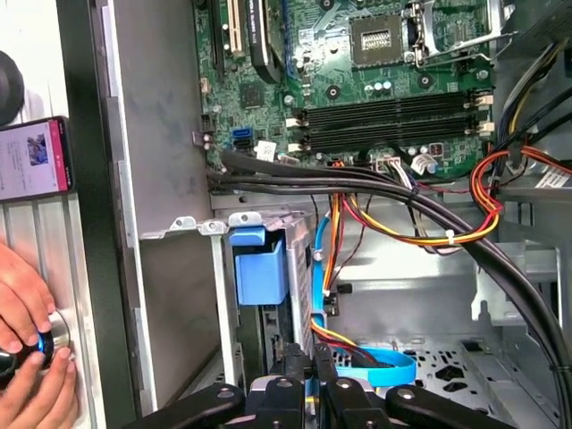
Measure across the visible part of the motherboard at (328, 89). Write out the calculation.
True size ≈ 24.1 cm
Edges: (200, 89), (491, 89)
Size in pixels = 491 − 200 = 291 px
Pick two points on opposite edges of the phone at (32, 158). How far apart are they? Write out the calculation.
True size ≈ 7.8 cm
Edges: (29, 122), (37, 197)
Size in pixels = √((37 − 29)² + (197 − 122)²) = 75 px
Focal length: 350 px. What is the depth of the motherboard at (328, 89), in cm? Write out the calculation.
Depth = focal length × true size ÷ size in pixels = 350 × 24.1 ÷ 291 = 29.0 cm
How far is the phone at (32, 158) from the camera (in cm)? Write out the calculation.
Depth = focal length × true size ÷ size in pixels = 350 × 7.8 ÷ 75 = 36.4 cm
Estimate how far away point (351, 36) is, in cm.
29.4
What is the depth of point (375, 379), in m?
0.174
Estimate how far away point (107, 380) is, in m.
0.182
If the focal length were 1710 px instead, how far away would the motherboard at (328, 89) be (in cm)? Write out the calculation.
Depth = focal length × true size ÷ size in pixels = 1710 × 24.1 ÷ 291 = 141.6 cm
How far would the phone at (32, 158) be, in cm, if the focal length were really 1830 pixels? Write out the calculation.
Depth = focal length × true size ÷ size in pixels = 1830 × 7.8 ÷ 75 = 190.3 cm
